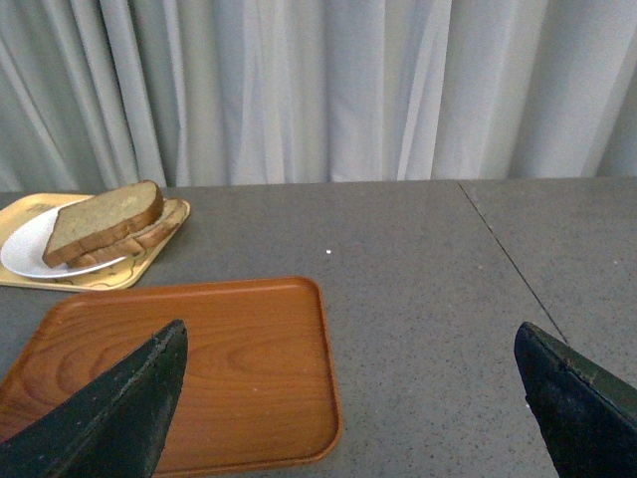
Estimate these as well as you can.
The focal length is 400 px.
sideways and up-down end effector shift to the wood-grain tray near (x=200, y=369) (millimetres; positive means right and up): -121, -222
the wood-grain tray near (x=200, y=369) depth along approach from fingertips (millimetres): 189
